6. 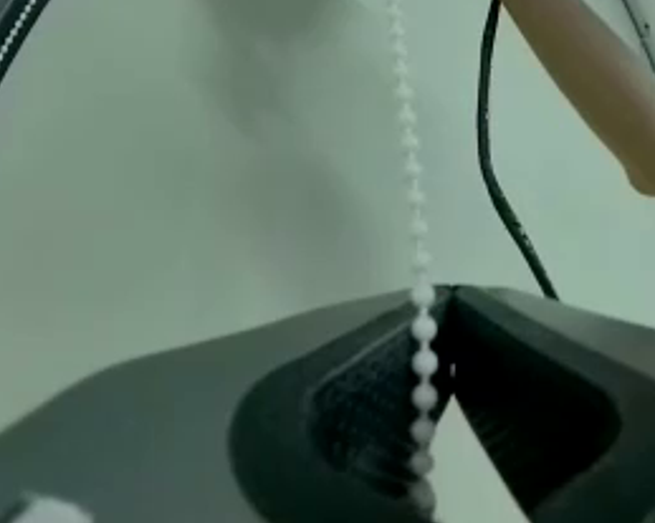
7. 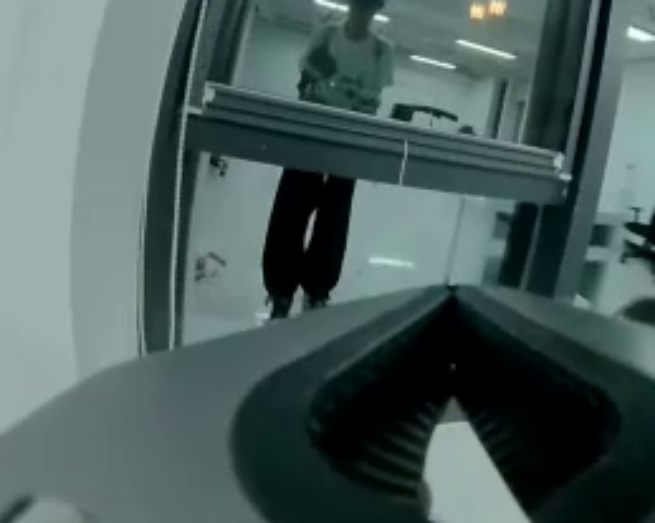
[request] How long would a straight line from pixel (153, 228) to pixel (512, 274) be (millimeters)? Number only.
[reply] 783
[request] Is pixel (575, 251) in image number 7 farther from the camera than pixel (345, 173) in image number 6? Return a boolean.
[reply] true
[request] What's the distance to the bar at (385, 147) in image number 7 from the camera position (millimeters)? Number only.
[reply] 664
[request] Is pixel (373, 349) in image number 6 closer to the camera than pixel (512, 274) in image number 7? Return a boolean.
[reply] true
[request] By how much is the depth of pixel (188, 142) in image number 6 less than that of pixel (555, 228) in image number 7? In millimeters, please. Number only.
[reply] 498
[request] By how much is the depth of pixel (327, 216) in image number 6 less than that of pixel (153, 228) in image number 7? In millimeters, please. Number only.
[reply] 377
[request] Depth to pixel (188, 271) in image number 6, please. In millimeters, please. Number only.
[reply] 282
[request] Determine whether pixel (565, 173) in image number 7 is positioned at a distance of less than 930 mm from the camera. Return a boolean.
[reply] true
